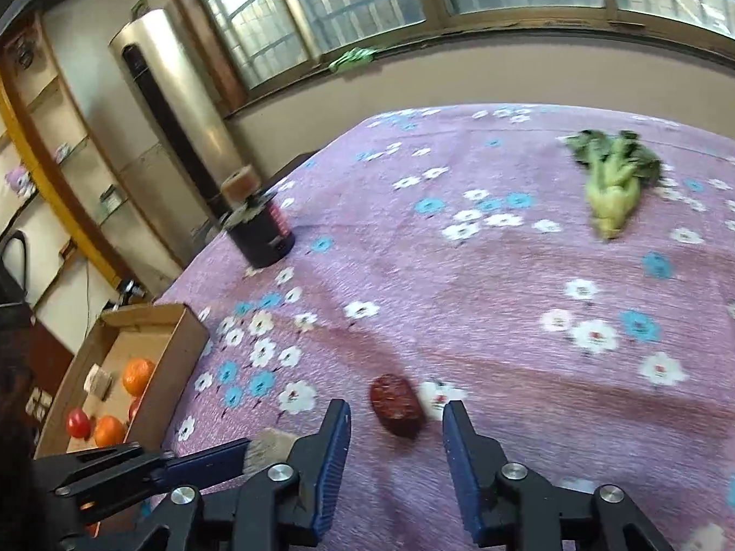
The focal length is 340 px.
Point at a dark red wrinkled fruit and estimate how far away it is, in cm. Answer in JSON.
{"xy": [394, 404], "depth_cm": 15.1}
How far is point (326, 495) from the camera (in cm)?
7.9
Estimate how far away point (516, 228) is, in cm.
22.8
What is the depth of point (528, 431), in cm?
13.7
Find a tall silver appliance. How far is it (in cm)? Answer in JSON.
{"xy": [169, 112], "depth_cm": 117.3}
